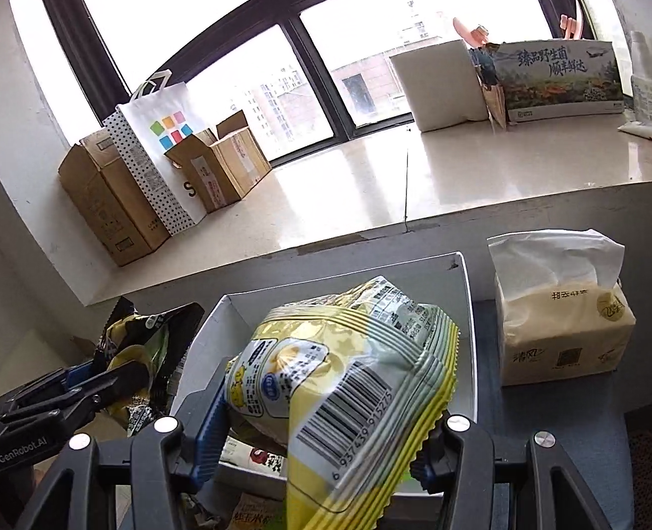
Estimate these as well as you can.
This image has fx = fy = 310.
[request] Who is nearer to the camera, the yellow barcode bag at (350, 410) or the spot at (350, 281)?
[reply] the yellow barcode bag at (350, 410)
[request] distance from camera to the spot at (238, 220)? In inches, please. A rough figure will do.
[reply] ~24 inches
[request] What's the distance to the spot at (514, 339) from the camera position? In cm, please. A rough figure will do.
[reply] ~22 centimetres
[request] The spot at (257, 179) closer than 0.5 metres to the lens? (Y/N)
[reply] N
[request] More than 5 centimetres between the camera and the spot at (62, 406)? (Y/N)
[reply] Y
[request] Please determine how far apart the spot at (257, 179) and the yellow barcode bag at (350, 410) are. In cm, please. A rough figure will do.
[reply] ~84 centimetres
